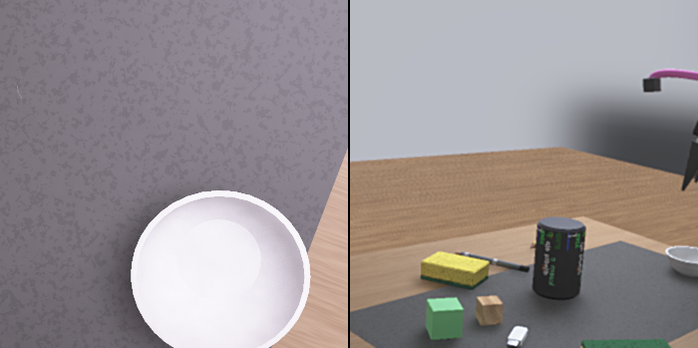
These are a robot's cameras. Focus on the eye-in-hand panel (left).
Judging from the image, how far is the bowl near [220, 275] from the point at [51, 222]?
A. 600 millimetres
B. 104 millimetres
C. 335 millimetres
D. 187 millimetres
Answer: B.
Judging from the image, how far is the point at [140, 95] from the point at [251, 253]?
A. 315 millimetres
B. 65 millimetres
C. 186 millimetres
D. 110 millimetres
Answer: D.
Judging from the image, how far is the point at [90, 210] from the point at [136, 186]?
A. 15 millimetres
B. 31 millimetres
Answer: B.
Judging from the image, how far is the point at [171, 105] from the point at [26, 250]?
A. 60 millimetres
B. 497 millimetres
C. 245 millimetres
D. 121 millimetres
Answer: D.
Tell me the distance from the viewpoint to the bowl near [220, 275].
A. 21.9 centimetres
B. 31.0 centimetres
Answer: B.
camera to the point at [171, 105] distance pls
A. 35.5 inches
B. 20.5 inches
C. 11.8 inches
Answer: C.
